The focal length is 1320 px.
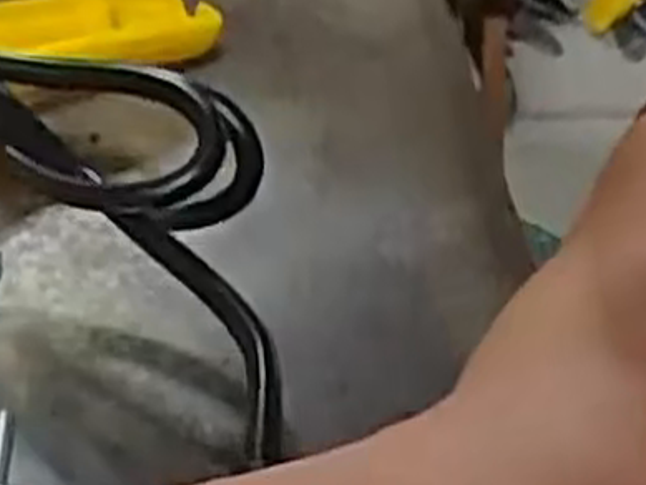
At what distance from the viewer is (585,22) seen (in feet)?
6.546

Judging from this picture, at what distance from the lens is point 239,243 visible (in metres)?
0.327

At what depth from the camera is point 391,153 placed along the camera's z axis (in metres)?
0.371

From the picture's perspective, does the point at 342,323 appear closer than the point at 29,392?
No

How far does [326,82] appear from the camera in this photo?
39.5 cm

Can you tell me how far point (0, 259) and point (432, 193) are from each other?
116 mm

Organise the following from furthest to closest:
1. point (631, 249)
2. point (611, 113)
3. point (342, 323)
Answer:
point (611, 113)
point (342, 323)
point (631, 249)

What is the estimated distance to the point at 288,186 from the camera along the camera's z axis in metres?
0.347

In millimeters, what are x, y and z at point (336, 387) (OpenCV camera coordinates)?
(3, 32, 291)

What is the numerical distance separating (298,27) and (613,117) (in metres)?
1.522

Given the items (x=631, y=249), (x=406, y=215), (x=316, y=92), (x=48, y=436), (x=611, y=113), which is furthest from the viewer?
(x=611, y=113)

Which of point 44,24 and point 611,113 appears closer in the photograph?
point 44,24

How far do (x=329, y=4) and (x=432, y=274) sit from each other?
127mm

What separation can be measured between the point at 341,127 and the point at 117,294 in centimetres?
10.1

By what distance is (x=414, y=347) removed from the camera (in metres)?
0.303

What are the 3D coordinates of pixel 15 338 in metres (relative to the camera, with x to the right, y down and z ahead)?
(-0.069, 0.021, 0.292)

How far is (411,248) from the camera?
1.093 ft

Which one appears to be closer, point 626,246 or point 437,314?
point 626,246

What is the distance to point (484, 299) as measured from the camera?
1.048ft

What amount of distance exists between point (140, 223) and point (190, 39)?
0.393 feet

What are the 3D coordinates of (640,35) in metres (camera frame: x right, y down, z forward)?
(0.478, -0.313, 2.052)

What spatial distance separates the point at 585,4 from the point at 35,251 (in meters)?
1.776

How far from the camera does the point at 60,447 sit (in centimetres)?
26.9
